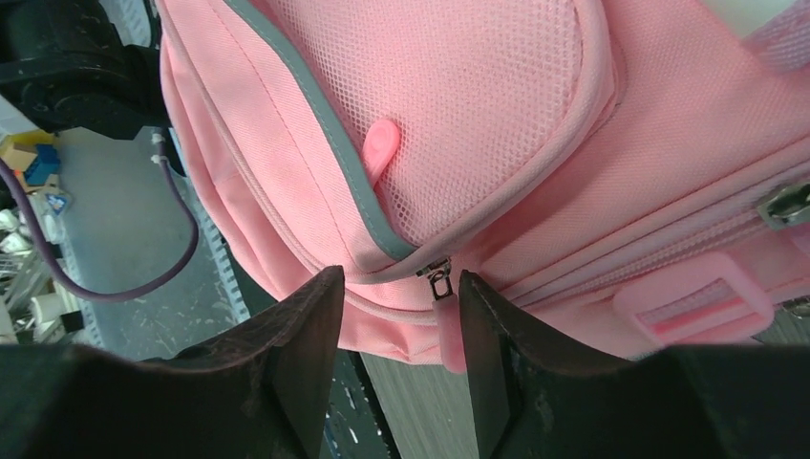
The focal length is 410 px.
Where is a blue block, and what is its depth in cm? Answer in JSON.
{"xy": [46, 163], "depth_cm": 57.4}
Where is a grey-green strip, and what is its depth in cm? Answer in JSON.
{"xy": [392, 244], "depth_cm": 14.1}
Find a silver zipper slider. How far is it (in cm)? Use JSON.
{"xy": [783, 209], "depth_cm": 8.5}
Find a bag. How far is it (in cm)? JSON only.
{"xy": [552, 145], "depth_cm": 10.4}
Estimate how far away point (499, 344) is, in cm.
8.3
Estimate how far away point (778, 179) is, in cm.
8.5
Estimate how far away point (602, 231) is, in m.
0.109
